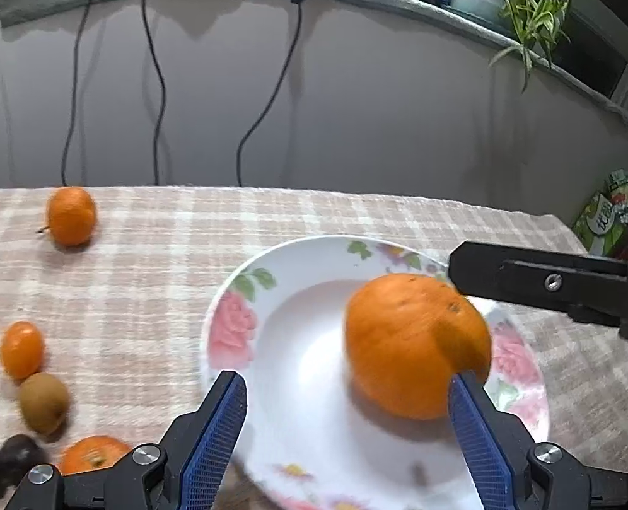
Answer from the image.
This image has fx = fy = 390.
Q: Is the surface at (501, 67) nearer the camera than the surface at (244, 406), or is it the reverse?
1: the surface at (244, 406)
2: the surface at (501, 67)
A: 1
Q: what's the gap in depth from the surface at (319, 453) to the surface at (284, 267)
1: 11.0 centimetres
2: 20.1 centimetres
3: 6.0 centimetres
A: 3
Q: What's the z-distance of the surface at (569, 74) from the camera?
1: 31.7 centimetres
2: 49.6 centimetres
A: 2
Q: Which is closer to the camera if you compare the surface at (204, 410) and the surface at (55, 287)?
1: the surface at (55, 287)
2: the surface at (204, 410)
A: 2
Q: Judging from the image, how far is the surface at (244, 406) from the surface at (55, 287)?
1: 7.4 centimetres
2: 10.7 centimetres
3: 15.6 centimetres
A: 3
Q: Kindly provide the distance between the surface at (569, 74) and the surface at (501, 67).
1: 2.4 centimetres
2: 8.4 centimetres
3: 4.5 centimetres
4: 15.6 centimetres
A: 4
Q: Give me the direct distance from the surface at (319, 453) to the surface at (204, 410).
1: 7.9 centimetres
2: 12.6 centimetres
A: 1
